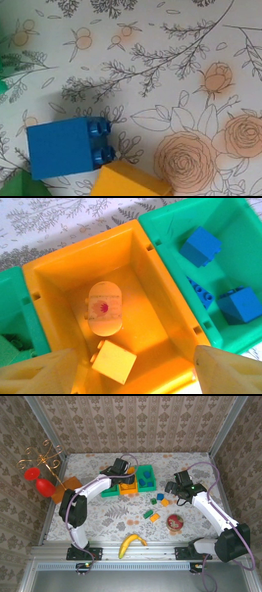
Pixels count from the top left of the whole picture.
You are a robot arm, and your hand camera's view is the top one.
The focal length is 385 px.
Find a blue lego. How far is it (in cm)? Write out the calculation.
Position in the image: (69, 147)
Endpoints: (28, 153), (108, 140)
Size in the image = √((108 - 28)² + (153 - 140)²) = 81 px
Actual size ≈ 4.8 cm
Distance from the camera = focal length × actual size / size in the image = 385 × 4.8 / 81 = 22.8 cm
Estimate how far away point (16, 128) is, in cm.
26.3
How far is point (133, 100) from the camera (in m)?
0.249
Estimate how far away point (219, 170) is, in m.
0.234
